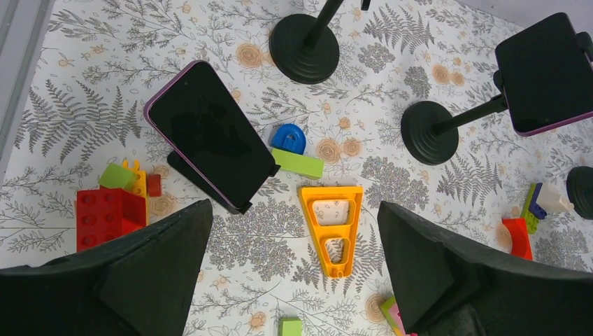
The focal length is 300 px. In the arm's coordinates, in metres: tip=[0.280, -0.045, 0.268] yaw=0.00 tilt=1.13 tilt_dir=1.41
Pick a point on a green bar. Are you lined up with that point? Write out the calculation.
Green bar: pixel (301, 164)
Spot straight below the gripper: (230, 229)
Error right in the image: about 0.087 m
Error up in the image: about 0.087 m
Image right, in the arm's axes = (cos(yaw), sin(yaw)) = (cos(0.00), sin(0.00)) = (1.000, 0.000)
Image up, in the arm's axes = (-sin(yaw), cos(yaw)) = (0.000, 1.000)
Move = error right * image right + error up * image up = 0.087 * (1.000, 0.000) + 0.087 * (0.000, 1.000) = (0.087, 0.087) m
New position = tip + move = (0.280, -0.045) + (0.087, 0.087) = (0.367, 0.042) m
Length of the move = sqrt(0.087^2 + 0.087^2) = 0.123 m
Lined up (within 0.02 m)? 0.123 >= 0.02, so no
